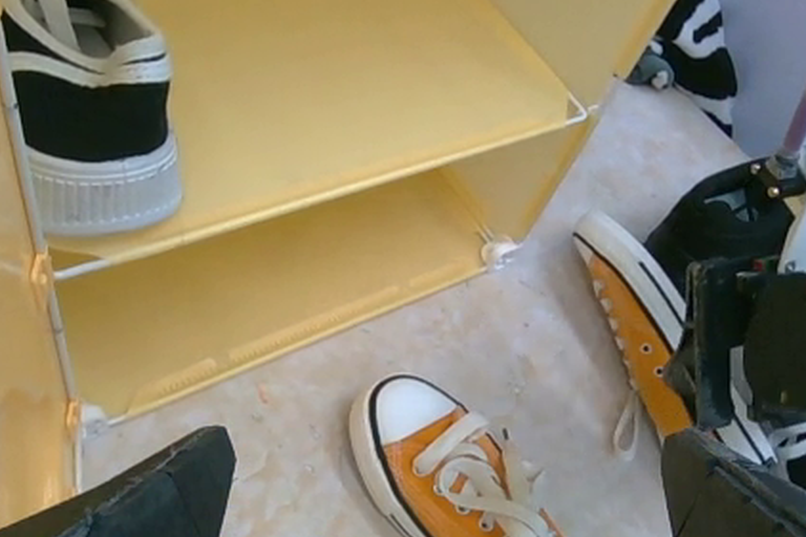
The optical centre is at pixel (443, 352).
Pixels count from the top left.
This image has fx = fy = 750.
Find the orange sneaker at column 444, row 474 in the camera frame (x right, y down, z forward) and report its coordinates in millimeters. (0, 73, 446)
With x right, y down, z forward as the camera axes, give the position of the black-and-white shoe relative to the gripper's fingertips in millimeters. (-150, -143, 160)
